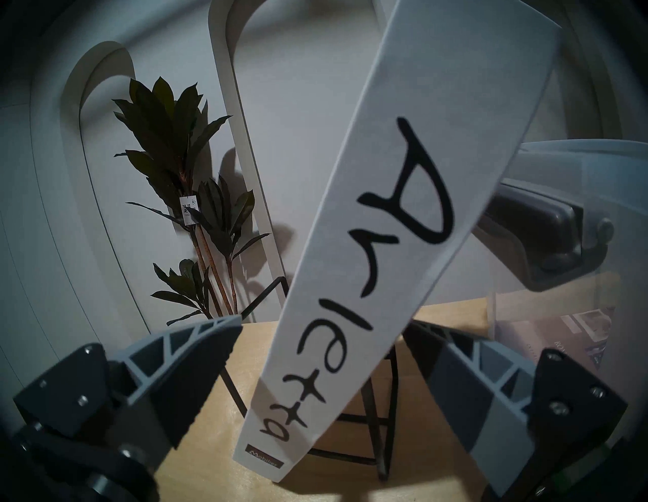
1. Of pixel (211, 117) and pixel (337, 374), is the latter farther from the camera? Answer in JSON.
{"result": false}
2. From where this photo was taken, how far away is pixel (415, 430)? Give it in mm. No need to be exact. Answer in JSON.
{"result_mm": 208}
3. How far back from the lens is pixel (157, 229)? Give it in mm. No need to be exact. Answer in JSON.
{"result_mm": 1522}
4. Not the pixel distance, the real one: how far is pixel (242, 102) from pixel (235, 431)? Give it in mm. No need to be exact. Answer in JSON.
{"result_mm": 1457}
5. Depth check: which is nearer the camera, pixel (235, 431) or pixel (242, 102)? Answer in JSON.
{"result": "pixel (235, 431)"}
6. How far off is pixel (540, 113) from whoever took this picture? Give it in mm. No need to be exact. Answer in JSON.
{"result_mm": 1052}
